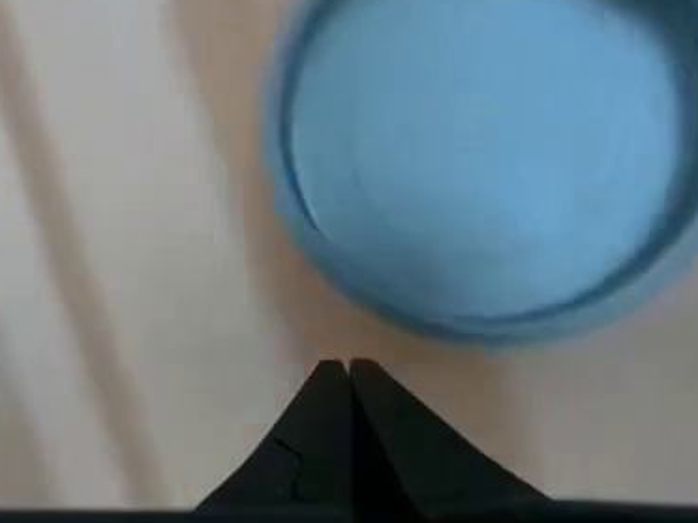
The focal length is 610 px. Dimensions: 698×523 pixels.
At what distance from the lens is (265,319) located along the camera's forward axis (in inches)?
4.94

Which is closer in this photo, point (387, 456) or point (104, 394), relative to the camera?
point (387, 456)

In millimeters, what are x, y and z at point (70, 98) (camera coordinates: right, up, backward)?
(-62, 36, -130)

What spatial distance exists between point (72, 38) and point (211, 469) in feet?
0.325

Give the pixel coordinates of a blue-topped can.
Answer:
(509, 132)

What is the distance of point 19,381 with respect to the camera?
5.24 inches

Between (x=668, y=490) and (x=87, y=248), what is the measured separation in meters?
0.126

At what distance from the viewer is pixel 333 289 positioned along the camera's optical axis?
4.86 inches

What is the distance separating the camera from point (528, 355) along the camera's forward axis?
0.394 feet

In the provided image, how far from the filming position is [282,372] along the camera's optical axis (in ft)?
0.411

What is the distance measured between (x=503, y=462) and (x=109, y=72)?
0.115 meters

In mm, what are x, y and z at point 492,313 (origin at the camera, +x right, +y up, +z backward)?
(27, -10, -120)

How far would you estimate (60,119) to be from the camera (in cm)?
13.0

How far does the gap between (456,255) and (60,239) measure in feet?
0.281

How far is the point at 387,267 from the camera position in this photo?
0.398ft

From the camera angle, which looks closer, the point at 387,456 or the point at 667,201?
the point at 387,456

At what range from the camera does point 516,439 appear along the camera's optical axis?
120 mm
